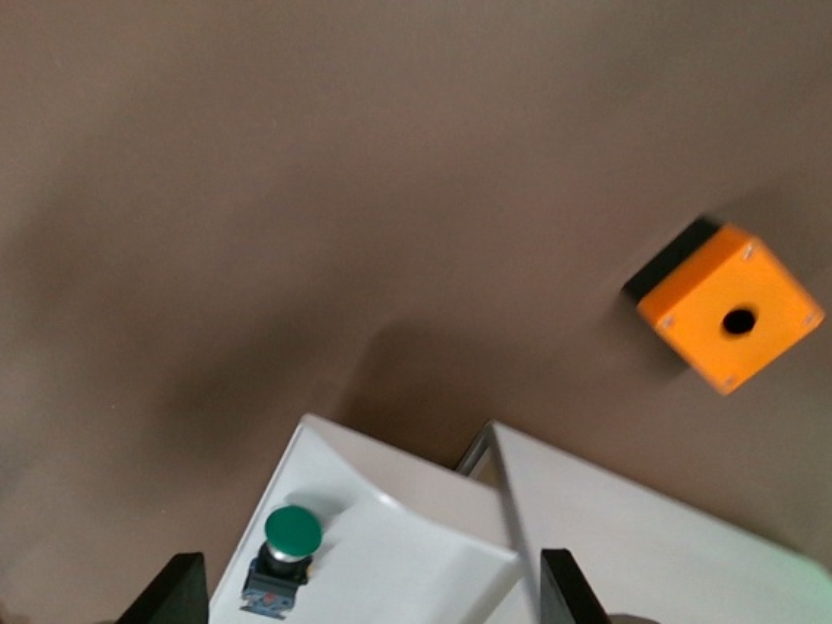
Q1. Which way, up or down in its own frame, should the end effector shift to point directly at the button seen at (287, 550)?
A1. down

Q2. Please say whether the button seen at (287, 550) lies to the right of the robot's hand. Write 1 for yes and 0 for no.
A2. 0

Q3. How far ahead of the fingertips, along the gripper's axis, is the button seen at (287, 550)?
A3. approx. 18.6 cm

